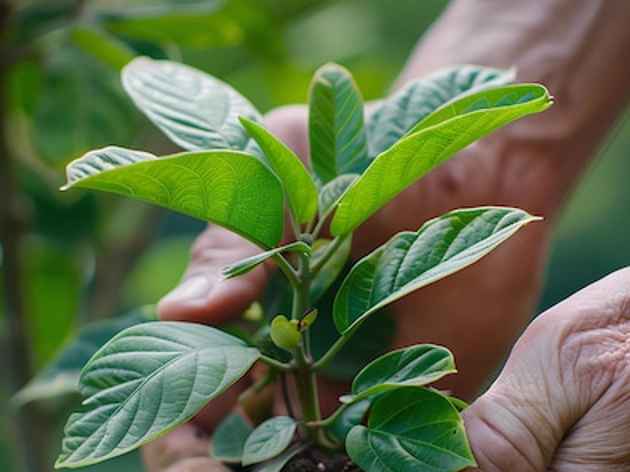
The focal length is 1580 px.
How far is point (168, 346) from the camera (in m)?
0.444
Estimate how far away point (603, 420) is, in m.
0.466
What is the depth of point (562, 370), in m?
0.464
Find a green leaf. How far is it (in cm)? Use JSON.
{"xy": [432, 149], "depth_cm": 42.7}
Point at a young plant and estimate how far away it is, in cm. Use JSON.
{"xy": [306, 269], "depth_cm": 46.9}
